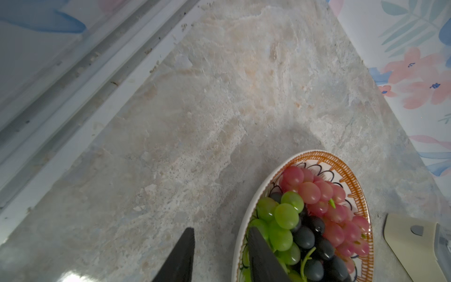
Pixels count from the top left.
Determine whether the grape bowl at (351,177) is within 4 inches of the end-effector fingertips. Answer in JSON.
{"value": false}
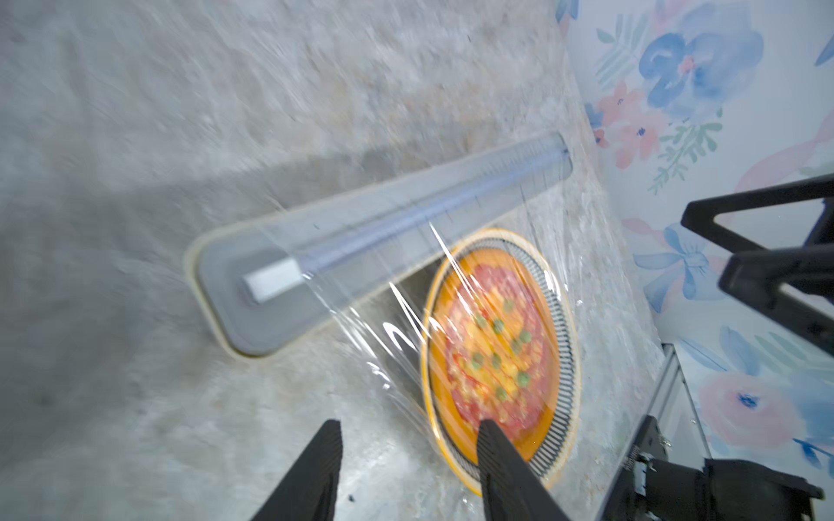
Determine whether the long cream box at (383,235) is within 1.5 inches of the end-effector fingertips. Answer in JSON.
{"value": false}
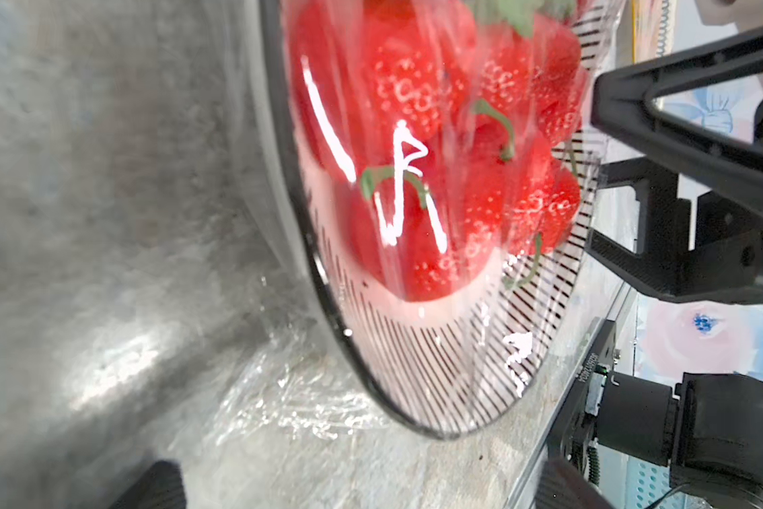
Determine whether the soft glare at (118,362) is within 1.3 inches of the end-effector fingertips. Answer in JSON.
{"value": false}
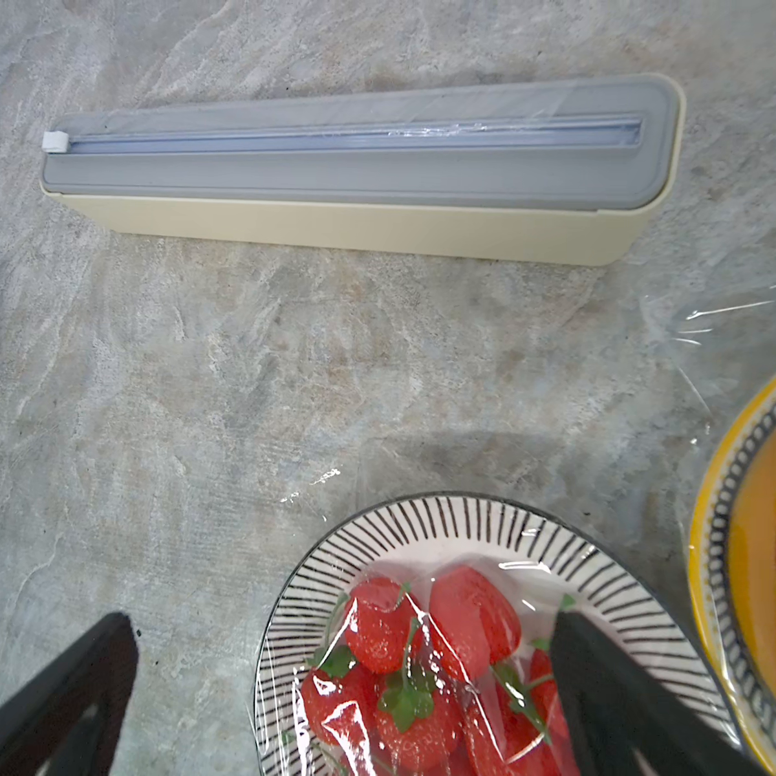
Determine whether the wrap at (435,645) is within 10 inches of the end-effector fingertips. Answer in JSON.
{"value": true}
